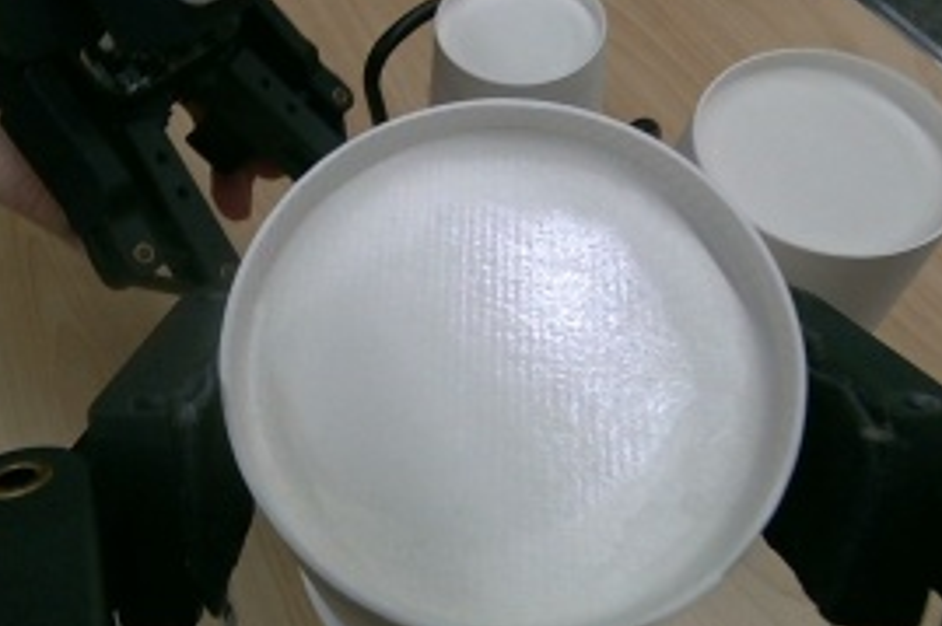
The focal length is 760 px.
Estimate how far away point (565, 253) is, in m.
0.084
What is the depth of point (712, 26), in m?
0.440
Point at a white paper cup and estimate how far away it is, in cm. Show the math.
Position in the image: (509, 393)
Endpoints: (351, 144), (666, 616)
Span in pixels = sqrt((666 - 351)^2 + (616 - 144)^2) = 567 px
Real span ≈ 5.7 cm
Distance = focal length * real span / span in pixels = 760 * 5.7 / 567 = 7.6 cm
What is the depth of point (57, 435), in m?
0.342
